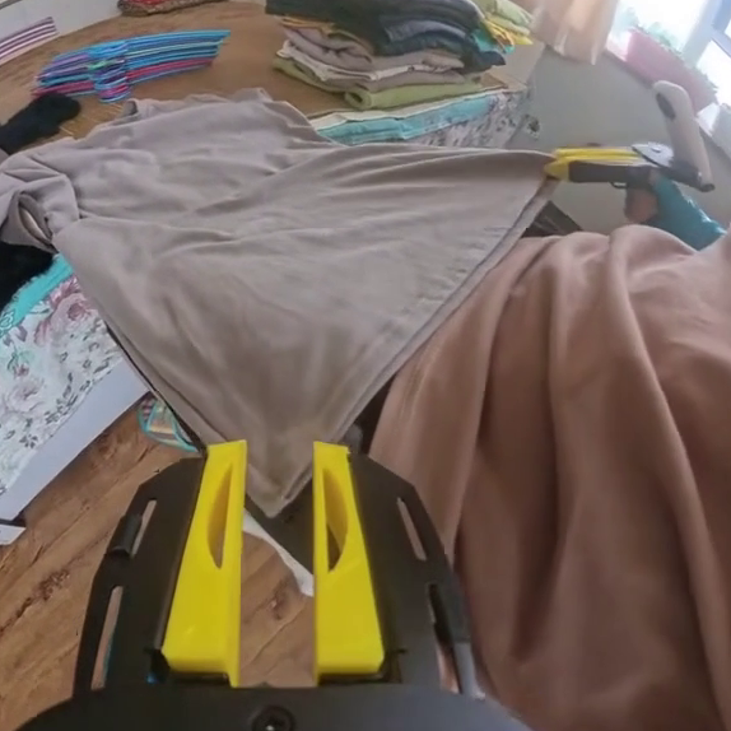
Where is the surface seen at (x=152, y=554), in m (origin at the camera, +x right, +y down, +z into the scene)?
(-0.047, 0.042, 0.063)

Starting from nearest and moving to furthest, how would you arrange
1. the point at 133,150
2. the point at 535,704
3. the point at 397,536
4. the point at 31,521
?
the point at 397,536, the point at 535,704, the point at 133,150, the point at 31,521

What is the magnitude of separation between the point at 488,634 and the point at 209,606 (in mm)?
161

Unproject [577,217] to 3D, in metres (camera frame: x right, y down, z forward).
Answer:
(1.041, -0.744, 1.573)

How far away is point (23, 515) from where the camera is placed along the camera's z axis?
0.558 metres

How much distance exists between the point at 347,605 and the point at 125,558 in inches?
2.04

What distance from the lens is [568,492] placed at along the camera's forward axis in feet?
0.471

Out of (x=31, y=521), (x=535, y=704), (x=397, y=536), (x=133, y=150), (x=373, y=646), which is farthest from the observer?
(x=31, y=521)

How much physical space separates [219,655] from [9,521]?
943 mm

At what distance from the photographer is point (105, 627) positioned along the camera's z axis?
0.146ft

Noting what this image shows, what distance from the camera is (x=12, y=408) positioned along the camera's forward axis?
35.5 cm

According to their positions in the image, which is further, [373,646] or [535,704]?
[535,704]

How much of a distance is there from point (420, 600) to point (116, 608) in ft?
0.215

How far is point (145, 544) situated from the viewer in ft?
0.213

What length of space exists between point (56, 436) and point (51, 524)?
0.975 ft

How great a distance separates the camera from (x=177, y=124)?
1.387 feet

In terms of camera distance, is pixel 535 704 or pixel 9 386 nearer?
pixel 535 704

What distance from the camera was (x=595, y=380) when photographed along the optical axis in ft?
0.496

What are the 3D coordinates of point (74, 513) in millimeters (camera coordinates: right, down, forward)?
(-688, 331, 613)

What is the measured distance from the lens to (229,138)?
44.0 centimetres

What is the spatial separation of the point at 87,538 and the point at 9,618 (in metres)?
0.339

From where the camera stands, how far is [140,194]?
13.65 inches

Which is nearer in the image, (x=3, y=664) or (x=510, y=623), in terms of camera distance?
(x=510, y=623)
